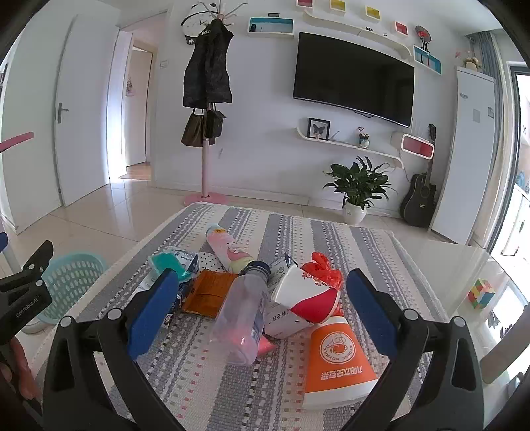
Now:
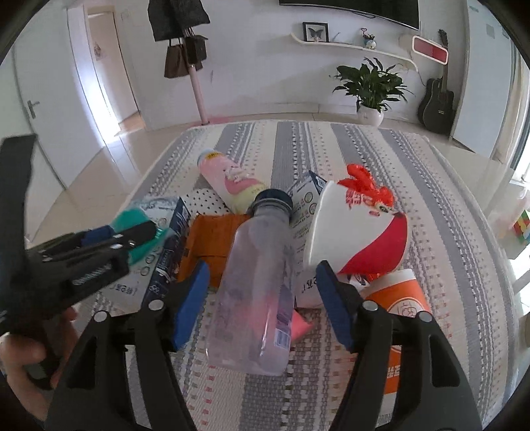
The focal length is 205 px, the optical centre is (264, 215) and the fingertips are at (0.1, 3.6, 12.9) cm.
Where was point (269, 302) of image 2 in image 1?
[247, 324]
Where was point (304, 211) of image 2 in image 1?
[277, 277]
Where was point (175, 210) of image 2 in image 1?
[193, 261]
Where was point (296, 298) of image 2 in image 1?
[265, 327]
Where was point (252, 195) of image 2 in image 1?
[244, 263]
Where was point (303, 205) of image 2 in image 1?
[277, 274]
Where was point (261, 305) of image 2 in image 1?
[242, 324]
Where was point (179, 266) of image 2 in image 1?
[186, 298]
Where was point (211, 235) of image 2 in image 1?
[213, 283]
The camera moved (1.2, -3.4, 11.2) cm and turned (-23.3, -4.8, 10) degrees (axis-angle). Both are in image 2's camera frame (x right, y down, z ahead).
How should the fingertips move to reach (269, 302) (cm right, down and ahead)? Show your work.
In image 1: (247, 324)
Lens distortion: too large to triangulate
Estimated depth ~ 11.3 cm
Right of the camera ~ 0.3 cm
Down from the camera ~ 5.1 cm
From the fingertips = (right, down, depth) - fingertips = (0.3, 5.1, 11.3) - (0.1, 3.6, 12.9) = (0.2, 1.5, -1.6) cm
Between the fingers? maybe
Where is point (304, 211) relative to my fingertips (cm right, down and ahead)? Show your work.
In image 1: (277, 277)
Lens distortion: too large to triangulate
Estimated depth ~ 19.7 cm
Right of the camera = (x - centre x) * depth / focal length = (304 - 264) * 19.7 / 205 = 3.8 cm
Down from the camera = (y - centre y) * depth / focal length = (211 - 215) * 19.7 / 205 = -0.4 cm
From the fingertips = (right, down, depth) - fingertips = (3.8, -0.4, 19.7) - (0.1, 3.6, 12.9) = (3.7, -4.0, 6.8) cm
Between the fingers? no
